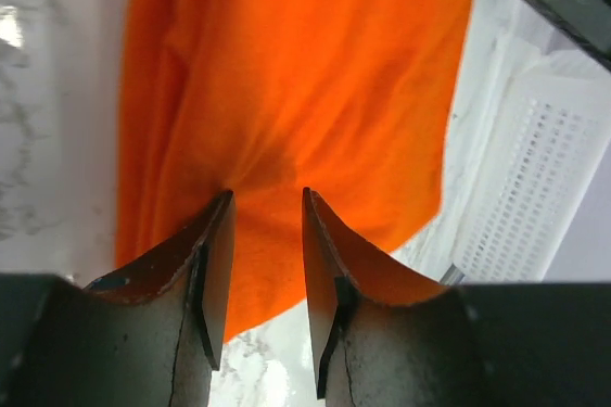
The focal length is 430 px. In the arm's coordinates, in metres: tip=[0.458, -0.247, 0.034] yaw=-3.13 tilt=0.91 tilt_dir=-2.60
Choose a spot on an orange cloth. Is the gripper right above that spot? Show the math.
Orange cloth: pixel (298, 15)
Going straight down, the gripper lands at: (250, 194)
Gap right in the image ≈ 0.022 m
Gap up in the image ≈ 0.060 m
Image right, in the arm's axes = (cos(yaw), sin(yaw)) = (cos(-3.13), sin(-3.13)) = (-1.000, -0.012)
Image up, in the arm's axes = (-sin(yaw), cos(yaw)) = (0.012, -1.000)
Move = gap right × image right + gap up × image up = 0.022 × (-1.000, -0.012) + 0.060 × (0.012, -1.000) = (-0.021, -0.060) m
New position = tip + move = (0.458, -0.247) + (-0.021, -0.060) = (0.437, -0.307) m
Distance to move = √((-0.021)² + (-0.060)²) = 0.064 m
Lined up (within 0.02 m)? 0.064 ≥ 0.02, so no
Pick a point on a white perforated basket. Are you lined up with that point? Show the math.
White perforated basket: pixel (551, 129)
Going straight down, the gripper lands at: (250, 194)
Gap right in the image ≈ 0.400 m
Gap up in the image ≈ -0.099 m, after correcting for the viewing angle (in raw pixels, the point is above the landing spot)
Image right, in the arm's axes = (cos(yaw), sin(yaw)) = (cos(-3.13), sin(-3.13)) = (-1.000, -0.012)
Image up, in the arm's axes = (-sin(yaw), cos(yaw)) = (0.012, -1.000)
Move = gap right × image right + gap up × image up = 0.400 × (-1.000, -0.012) + (-0.099) × (0.012, -1.000) = (-0.401, 0.094) m
New position = tip + move = (0.458, -0.247) + (-0.401, 0.094) = (0.057, -0.153) m
Distance to move = √((-0.401)² + 0.094²) = 0.412 m
Lined up (within 0.02 m)? 0.412 ≥ 0.02, so no
